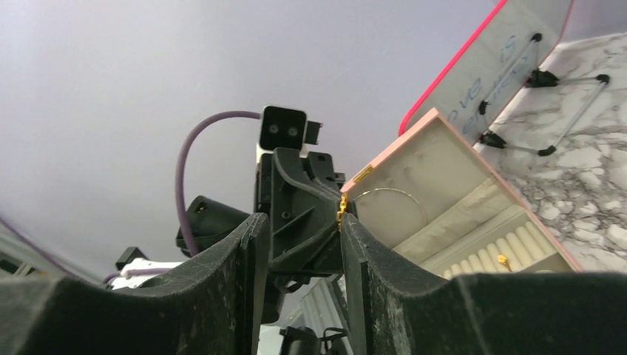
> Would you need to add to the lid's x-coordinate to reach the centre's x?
no
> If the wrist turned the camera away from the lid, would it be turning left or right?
left
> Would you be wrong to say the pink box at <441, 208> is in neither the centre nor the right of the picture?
yes
